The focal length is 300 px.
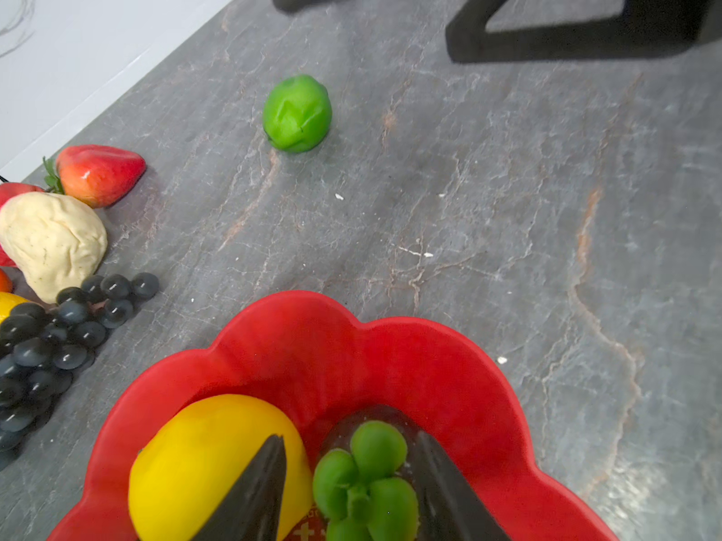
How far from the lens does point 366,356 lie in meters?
0.160

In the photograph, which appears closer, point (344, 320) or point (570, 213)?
point (344, 320)

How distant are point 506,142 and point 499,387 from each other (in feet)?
0.616

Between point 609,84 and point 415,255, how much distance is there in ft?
0.657

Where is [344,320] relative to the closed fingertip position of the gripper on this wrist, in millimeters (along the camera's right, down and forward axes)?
(-6, -27, 62)

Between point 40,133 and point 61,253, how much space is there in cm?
29.6

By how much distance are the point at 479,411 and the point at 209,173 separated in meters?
0.306

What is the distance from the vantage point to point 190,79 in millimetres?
386

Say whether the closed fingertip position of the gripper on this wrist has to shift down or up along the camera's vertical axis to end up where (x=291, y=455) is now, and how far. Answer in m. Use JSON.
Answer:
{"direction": "down", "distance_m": 0.032}

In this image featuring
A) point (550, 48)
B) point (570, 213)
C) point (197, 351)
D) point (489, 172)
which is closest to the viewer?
point (550, 48)

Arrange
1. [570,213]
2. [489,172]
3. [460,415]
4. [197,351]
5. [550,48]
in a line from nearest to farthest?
[550,48]
[460,415]
[197,351]
[570,213]
[489,172]

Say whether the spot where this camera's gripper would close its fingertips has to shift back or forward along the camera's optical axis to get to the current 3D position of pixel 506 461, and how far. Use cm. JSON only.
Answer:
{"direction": "forward", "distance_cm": 2.9}

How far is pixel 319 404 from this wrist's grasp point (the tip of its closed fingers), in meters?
0.096

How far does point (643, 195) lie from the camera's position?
7.91 inches

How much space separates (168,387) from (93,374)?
5.06 inches

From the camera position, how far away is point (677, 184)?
199 mm

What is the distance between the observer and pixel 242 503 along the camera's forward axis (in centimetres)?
6.4

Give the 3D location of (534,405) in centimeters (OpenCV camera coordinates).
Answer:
(9.4, 6.9, 16.7)

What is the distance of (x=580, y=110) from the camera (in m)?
0.238

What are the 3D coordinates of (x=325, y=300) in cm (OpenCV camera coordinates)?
(-2.0, 1.5, 16.2)

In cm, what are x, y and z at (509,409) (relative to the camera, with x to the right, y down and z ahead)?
(6.0, 5.3, 12.4)

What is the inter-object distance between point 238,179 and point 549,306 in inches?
10.83

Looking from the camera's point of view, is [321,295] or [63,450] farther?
[63,450]

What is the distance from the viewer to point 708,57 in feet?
0.762

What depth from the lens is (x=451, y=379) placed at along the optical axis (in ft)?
0.475

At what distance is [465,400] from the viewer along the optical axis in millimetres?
142

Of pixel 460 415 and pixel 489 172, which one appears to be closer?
pixel 460 415
